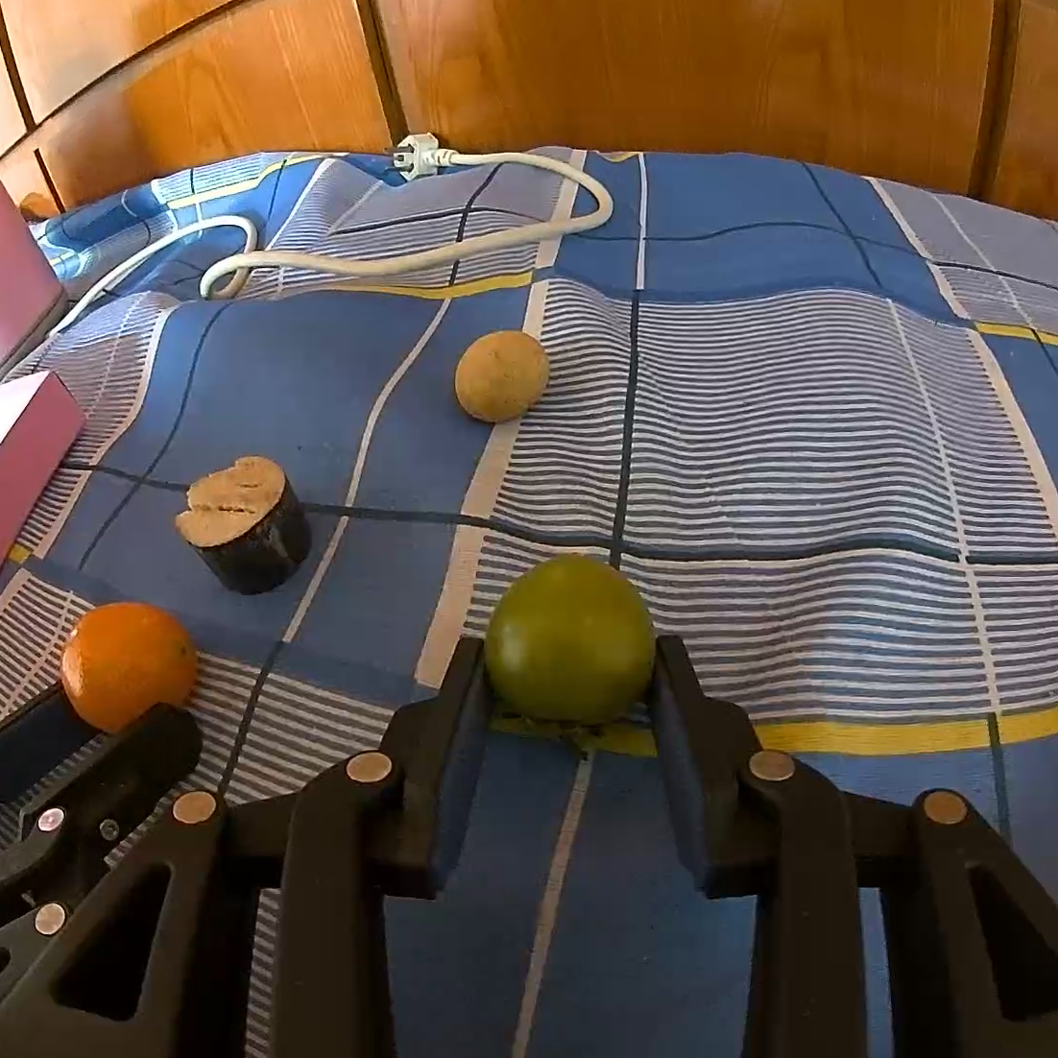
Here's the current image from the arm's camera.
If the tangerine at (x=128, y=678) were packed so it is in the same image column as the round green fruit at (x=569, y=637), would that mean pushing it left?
No.
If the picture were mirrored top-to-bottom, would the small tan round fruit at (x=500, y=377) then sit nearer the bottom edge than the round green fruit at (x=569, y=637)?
Yes.
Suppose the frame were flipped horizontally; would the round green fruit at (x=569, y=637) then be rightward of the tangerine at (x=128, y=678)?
No.
